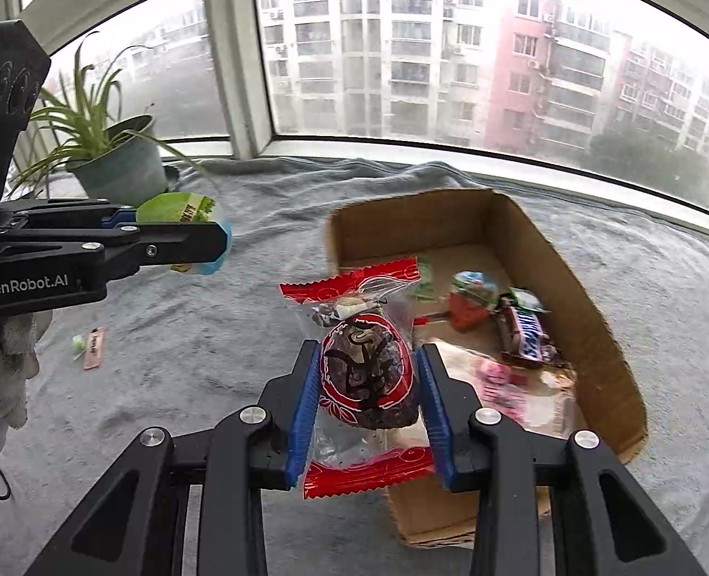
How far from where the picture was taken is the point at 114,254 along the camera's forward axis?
0.363ft

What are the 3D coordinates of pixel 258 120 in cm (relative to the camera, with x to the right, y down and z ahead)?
(-13.9, -23.6, 42.5)

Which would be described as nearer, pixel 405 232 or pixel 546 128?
pixel 405 232

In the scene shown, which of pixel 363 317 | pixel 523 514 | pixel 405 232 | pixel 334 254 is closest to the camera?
pixel 523 514

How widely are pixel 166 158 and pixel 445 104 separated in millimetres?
449

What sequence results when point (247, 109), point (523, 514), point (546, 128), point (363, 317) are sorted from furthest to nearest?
point (247, 109), point (546, 128), point (363, 317), point (523, 514)

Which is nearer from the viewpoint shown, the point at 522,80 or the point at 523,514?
the point at 523,514

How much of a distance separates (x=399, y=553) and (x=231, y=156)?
52.1 centimetres

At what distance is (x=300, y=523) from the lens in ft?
0.573

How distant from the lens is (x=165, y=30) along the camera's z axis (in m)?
0.350

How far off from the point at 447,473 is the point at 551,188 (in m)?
0.429

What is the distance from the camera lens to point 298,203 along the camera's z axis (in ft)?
1.275

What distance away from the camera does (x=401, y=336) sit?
13.2 cm

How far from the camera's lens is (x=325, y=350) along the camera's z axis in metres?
0.118

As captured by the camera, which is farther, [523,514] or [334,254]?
[334,254]

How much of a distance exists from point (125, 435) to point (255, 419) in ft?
0.730

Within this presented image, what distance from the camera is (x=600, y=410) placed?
17.9 cm

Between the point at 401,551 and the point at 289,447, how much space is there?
155 mm

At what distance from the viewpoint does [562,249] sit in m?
0.316

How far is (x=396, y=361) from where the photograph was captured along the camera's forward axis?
11.5 cm

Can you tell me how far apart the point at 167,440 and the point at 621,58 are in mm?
524

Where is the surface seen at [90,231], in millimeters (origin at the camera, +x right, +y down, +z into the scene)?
(-109, -21, 107)

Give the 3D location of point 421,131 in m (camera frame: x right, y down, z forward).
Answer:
(0.090, -0.211, 0.417)
